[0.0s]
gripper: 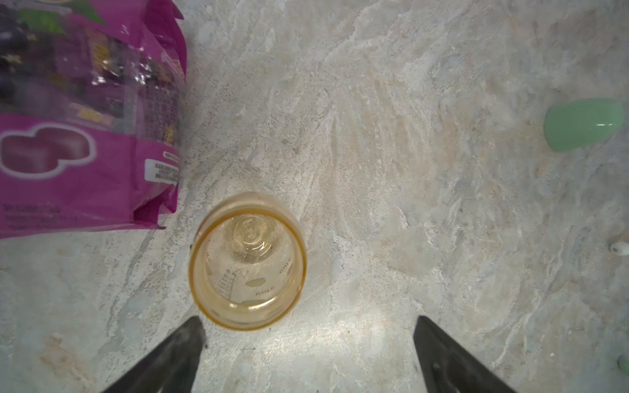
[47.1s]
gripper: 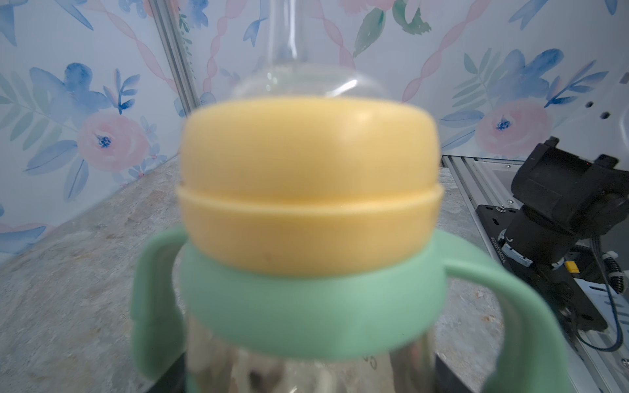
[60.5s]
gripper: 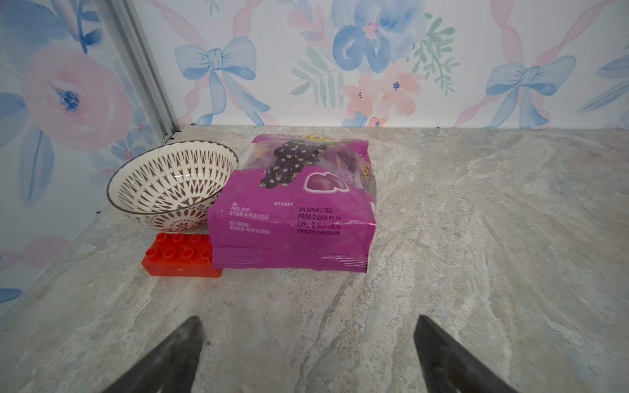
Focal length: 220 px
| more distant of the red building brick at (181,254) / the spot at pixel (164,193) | spot at pixel (164,193) |
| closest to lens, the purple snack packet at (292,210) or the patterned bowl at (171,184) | purple snack packet |
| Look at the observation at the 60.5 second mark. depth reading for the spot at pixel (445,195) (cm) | 27.8 |
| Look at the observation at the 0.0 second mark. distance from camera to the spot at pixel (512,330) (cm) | 28.3 |
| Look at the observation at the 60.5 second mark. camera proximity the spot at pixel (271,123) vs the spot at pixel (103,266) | spot at pixel (103,266) |
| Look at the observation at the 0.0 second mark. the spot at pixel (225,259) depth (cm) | 19.8 |
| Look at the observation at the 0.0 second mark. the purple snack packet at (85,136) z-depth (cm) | 11.8 |
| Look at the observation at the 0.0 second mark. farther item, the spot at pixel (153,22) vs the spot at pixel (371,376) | spot at pixel (371,376) |
